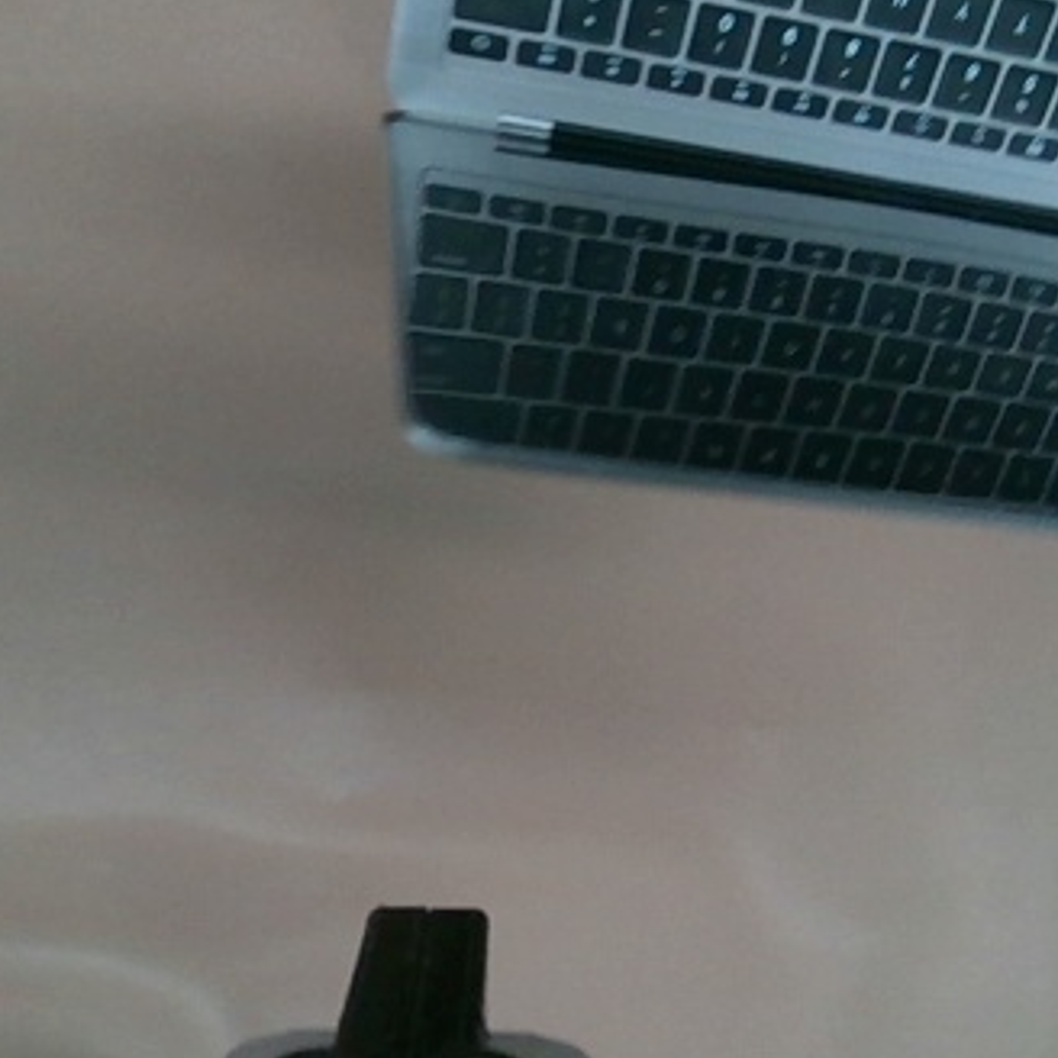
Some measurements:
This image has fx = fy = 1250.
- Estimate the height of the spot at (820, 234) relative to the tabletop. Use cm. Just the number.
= 0.0
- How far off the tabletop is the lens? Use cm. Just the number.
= 36.0
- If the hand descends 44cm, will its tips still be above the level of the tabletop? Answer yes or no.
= no
